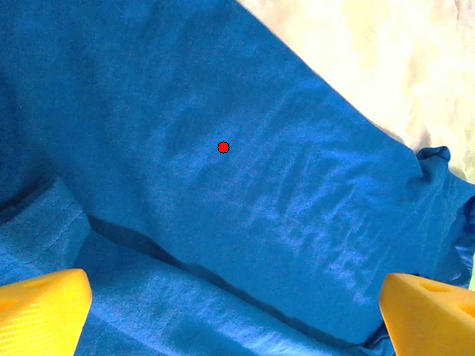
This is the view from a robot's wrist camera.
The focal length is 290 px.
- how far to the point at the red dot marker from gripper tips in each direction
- left 0.8 cm / up 0.8 cm / forward 11.0 cm
